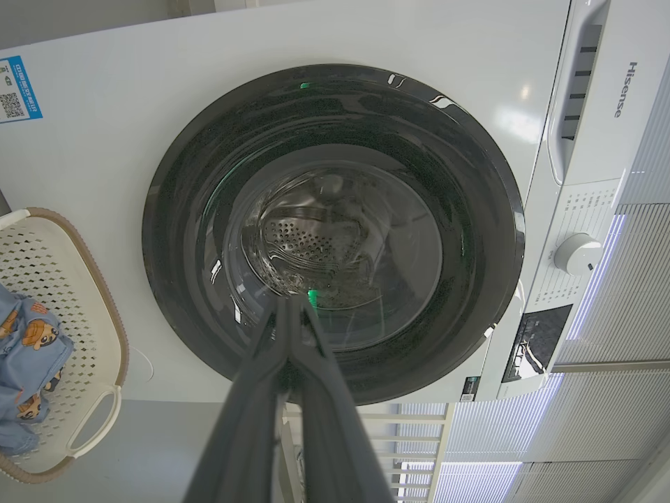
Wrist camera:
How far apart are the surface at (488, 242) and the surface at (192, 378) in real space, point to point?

0.487 meters

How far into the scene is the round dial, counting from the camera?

0.443 meters

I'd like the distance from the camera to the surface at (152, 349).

0.520 meters

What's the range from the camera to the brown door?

not in the image

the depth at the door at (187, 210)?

0.366 meters

